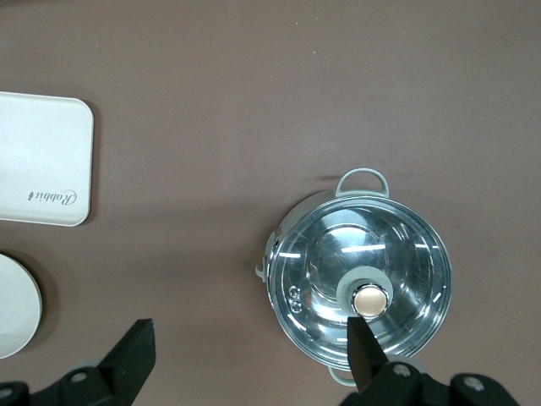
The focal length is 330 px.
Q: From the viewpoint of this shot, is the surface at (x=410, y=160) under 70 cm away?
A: yep
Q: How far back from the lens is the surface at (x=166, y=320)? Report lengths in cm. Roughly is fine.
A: approx. 59 cm
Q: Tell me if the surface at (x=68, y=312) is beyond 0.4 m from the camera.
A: yep
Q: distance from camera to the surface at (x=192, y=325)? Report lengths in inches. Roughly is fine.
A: approx. 23 in
